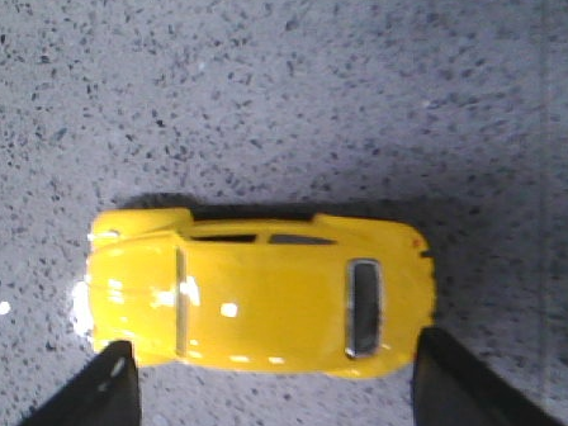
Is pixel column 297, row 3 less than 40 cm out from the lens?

yes

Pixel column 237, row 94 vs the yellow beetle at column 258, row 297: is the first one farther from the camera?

yes

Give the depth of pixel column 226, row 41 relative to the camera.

roughly 19.9 cm

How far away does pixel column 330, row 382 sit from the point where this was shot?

roughly 20.1 cm

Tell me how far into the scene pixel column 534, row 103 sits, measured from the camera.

roughly 18.8 cm

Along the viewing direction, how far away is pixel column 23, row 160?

roughly 20.9 cm

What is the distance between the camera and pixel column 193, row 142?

roughly 20.2 cm

